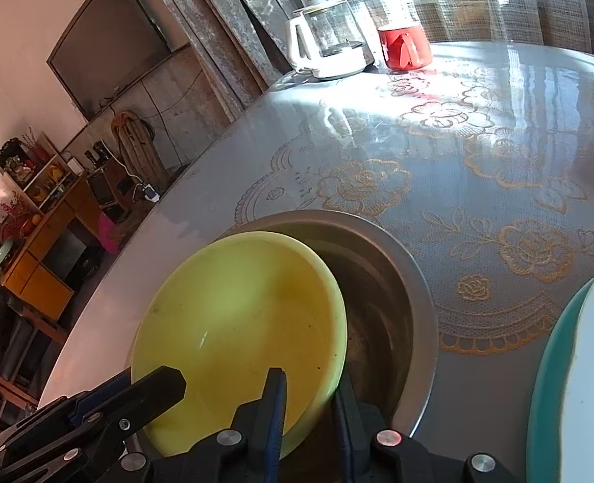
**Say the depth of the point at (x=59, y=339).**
1.91 meters

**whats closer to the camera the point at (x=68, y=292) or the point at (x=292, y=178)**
the point at (x=292, y=178)

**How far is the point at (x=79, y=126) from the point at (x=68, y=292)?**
1.32 meters

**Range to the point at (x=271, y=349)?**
0.16 meters

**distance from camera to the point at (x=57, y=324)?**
1.94 meters

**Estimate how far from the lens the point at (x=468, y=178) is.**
0.23 meters

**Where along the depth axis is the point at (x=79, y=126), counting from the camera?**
1.79 meters

